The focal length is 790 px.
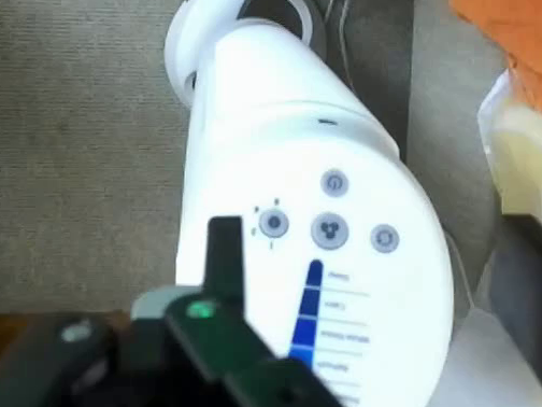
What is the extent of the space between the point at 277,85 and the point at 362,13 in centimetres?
81.5

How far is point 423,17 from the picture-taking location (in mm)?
1044

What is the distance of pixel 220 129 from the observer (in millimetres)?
431

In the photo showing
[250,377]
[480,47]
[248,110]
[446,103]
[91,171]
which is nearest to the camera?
[250,377]

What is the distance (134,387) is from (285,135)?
0.848 feet

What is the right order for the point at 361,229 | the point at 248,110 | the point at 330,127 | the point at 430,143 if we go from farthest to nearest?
1. the point at 430,143
2. the point at 248,110
3. the point at 330,127
4. the point at 361,229

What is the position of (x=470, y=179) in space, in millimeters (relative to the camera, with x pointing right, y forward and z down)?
(233, 944, -29)

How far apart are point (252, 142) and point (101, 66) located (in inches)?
37.48

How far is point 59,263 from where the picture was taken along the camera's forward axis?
4.450 ft

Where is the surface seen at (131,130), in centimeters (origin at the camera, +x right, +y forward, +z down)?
(-23.3, 130.2, -12.2)

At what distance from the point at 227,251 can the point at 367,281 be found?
0.653 ft

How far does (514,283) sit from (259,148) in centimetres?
21.1

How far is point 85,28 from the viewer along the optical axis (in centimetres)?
124.6

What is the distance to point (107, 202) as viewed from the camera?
1335 millimetres

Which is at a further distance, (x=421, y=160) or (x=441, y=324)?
(x=421, y=160)

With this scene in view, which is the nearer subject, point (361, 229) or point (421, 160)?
point (361, 229)

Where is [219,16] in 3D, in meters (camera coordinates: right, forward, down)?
(-0.077, 1.165, -0.278)

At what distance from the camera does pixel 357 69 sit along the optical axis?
4.189ft

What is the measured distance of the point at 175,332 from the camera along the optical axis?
118 mm

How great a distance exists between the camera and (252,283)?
1.094ft

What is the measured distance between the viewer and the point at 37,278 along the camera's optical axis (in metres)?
1.360

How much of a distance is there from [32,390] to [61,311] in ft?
4.385

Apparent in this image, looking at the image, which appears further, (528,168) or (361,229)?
(528,168)
